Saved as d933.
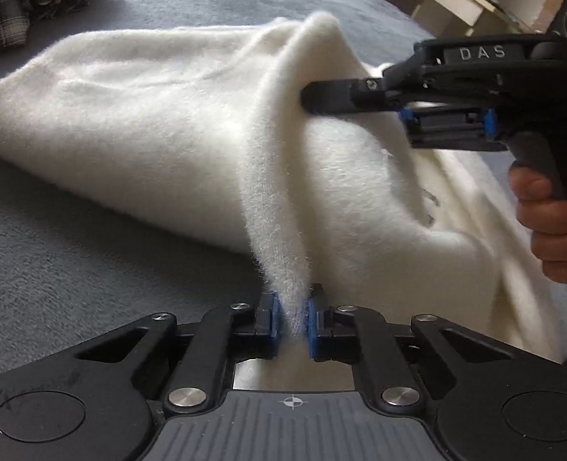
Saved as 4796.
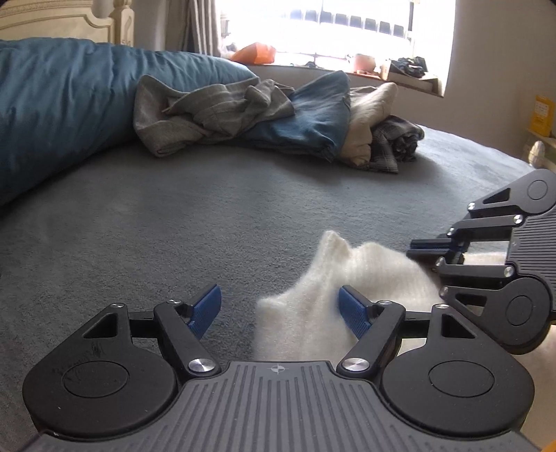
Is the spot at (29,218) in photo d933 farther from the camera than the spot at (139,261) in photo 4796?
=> no
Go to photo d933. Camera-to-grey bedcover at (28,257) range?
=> 5.9 inches
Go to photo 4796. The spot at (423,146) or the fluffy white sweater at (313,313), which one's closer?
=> the fluffy white sweater at (313,313)
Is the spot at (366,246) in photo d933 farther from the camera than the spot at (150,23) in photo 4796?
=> no
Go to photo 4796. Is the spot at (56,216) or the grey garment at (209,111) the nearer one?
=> the spot at (56,216)
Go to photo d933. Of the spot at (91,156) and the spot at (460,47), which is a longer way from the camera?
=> the spot at (91,156)
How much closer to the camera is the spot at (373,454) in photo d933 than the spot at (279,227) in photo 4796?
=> 7.7 inches
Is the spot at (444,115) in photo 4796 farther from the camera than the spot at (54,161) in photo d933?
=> yes
